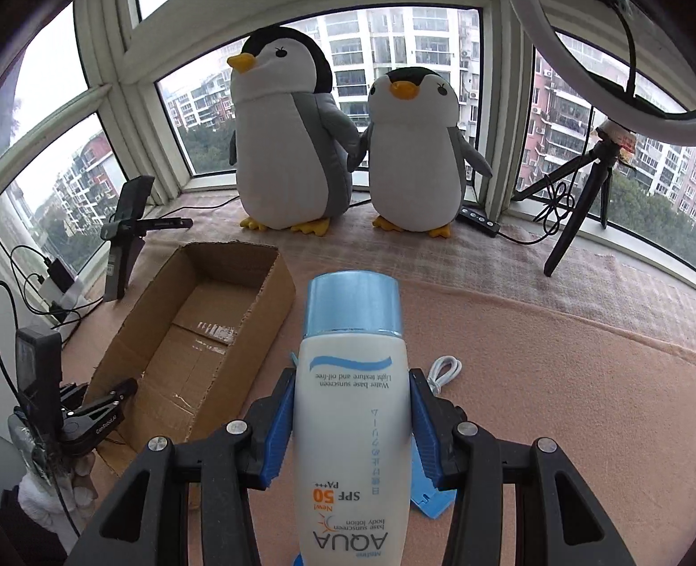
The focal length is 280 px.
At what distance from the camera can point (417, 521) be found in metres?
0.146

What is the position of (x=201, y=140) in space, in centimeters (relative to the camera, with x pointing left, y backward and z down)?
(33.3, -50.9, -33.3)

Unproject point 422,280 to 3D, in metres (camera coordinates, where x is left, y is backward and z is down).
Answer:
(-0.085, -0.306, -0.003)

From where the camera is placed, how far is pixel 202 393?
0.776 ft

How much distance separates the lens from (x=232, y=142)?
37.7 centimetres

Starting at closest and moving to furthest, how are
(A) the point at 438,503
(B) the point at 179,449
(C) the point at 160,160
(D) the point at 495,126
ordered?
(B) the point at 179,449 < (A) the point at 438,503 < (D) the point at 495,126 < (C) the point at 160,160

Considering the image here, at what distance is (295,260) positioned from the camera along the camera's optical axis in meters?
0.354

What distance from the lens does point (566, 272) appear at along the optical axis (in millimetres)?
288

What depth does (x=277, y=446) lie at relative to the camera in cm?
7.3

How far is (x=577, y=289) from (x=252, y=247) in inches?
15.73

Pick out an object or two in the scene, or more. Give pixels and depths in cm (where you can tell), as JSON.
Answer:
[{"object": "black tripod", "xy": [578, 208], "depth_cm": 23.4}, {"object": "blue card", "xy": [433, 501], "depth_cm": 15.1}, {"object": "white sunscreen bottle", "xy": [352, 441], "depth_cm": 8.2}, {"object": "white cable", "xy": [444, 369]}]

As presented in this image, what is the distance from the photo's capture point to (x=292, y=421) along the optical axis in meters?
0.096

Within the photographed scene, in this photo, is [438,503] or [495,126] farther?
[495,126]

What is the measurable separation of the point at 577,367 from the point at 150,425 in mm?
459

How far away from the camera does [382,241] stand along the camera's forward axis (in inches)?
14.12

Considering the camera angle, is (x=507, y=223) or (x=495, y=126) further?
(x=507, y=223)

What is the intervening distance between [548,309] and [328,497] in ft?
0.980

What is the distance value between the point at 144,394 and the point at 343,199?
0.359 meters
